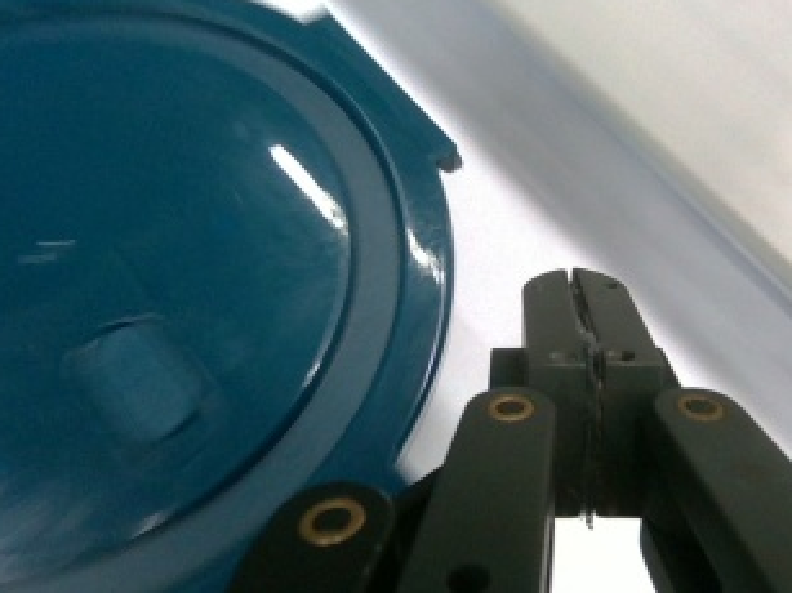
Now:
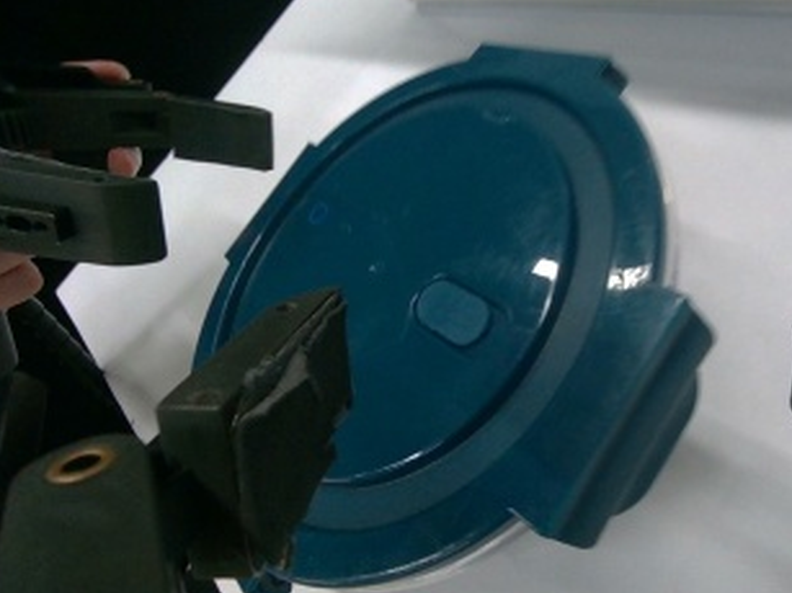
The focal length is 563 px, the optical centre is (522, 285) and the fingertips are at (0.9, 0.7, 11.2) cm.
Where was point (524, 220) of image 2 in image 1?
[282, 307]
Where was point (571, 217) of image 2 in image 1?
[338, 326]
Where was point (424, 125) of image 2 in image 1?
[191, 65]
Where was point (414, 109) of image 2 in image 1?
[195, 32]
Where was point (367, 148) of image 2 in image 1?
[95, 44]
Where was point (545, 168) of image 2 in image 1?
[330, 250]
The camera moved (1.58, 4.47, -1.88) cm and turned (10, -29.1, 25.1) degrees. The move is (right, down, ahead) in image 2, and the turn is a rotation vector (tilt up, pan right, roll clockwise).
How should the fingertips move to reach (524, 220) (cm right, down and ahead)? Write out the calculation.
In image 1: (282, 307)
Lens distortion: small
With the camera's turn undone = (282, 307) rotated by (-10, 29.1, -25.1) degrees = (623, 437)
Shift in y = 437 - 220 = 217 px
Pixels from centre = 437 - 285 = 152 px
Depth = (focal length * move down - pixels from centre * move ahead) / shift = (563 * 4.47 - 152 * (-1.88)) / 217 = (2516.61 - (-285.76)) / 217 = 2802.37 / 217 = 12.9 cm
Right of the camera = (x - centre x) * depth / focal length = (524 - 522) * 12.9 / 563 = 0.0 cm
Down from the camera = (y - centre y) * depth / focal length = (220 - 285) * 12.9 / 563 = -1.5 cm
Offset = (right, down, depth) - fingertips = (0.0, -1.5, 12.9) - (0.9, 0.7, 11.2) = (-0.9, -2.2, 1.7) cm
Is that point where the fingertips would close? no
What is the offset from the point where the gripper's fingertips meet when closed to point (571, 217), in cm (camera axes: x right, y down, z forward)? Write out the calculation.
In image 1: (338, 326)
Lens distortion: small
With the camera's turn undone = (338, 326) rotated by (-10, 29.1, -25.1) degrees = (680, 437)
Shift in y = 437 - 217 = 220 px
Pixels from centre = 437 - 285 = 152 px
Depth = (focal length * move down - pixels from centre * move ahead) / shift = (563 * 4.47 - 152 * (-1.88)) / 220 = (2516.61 - (-285.76)) / 220 = 2802.37 / 220 = 12.7 cm
Right of the camera = (x - centre x) * depth / focal length = (571 - 522) * 12.7 / 563 = 1.1 cm
Down from the camera = (y - centre y) * depth / focal length = (217 - 285) * 12.7 / 563 = -1.5 cm
Offset = (right, down, depth) - fingertips = (1.1, -1.5, 12.7) - (0.9, 0.7, 11.2) = (0.2, -2.2, 1.5) cm
Is that point where the fingertips would close? no
